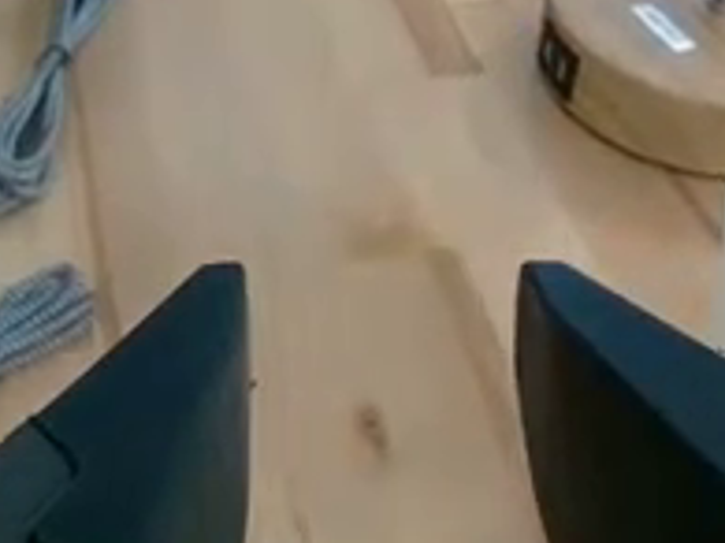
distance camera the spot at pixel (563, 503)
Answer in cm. 9.7 cm
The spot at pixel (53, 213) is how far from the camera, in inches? 16.8 in
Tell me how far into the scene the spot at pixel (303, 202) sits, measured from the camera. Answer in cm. 43.5 cm
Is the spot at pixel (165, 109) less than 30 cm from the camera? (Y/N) N
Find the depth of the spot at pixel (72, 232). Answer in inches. 16.5 in
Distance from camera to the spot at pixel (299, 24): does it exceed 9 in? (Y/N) Y
